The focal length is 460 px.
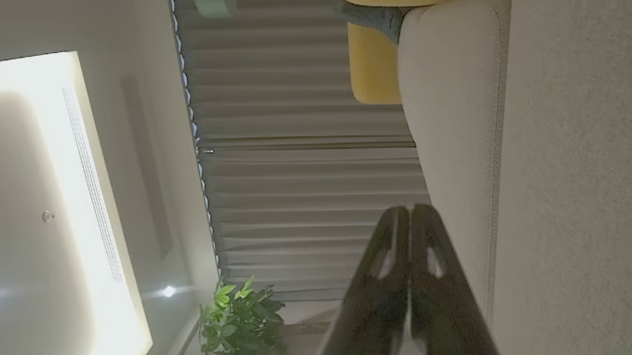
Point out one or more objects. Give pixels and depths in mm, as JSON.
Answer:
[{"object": "curtain", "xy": [292, 119], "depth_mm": 4013}, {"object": "potted plant", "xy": [237, 327], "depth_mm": 3706}]

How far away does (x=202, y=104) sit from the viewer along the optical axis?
13.451 ft

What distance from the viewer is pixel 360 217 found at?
4.224m

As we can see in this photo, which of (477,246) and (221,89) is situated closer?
(477,246)

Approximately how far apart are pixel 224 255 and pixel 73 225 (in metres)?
1.608

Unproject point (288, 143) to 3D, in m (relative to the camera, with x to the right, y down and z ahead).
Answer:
(-0.226, -0.292, 4.079)

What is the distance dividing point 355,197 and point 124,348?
209.8 cm

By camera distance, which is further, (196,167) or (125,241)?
(196,167)

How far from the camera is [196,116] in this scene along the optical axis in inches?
162.91

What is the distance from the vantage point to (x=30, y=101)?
280.5 cm

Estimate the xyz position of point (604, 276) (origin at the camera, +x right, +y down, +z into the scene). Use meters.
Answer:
(0.140, 0.049, 0.202)

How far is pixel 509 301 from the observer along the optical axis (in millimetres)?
375

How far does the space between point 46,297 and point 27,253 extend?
30.6 cm

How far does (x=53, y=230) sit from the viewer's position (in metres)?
2.970

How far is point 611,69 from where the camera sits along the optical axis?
19.1 centimetres

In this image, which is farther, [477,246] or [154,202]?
[154,202]

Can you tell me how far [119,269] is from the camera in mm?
3470

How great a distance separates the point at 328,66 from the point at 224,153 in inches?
46.55
